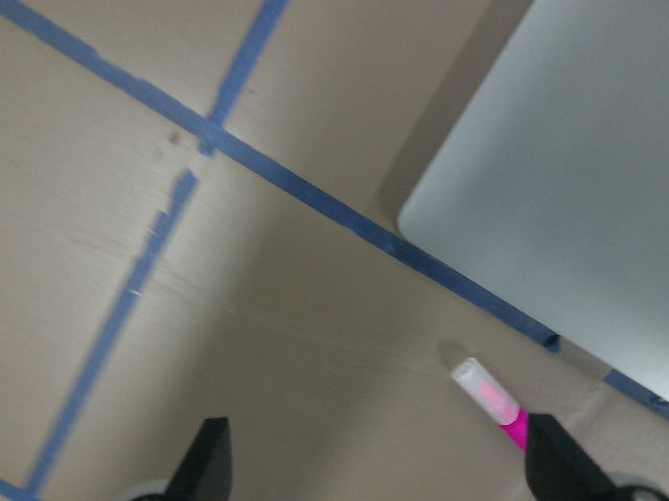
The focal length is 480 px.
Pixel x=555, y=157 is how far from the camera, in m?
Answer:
0.253 m
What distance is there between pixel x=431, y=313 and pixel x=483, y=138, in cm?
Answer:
10.1 cm
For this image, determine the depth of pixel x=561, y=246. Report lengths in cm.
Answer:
26.3 cm
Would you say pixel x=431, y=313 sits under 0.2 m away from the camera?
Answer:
no
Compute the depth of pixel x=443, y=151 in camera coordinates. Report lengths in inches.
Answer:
10.0 in
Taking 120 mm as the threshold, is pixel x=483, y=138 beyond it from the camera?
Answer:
yes
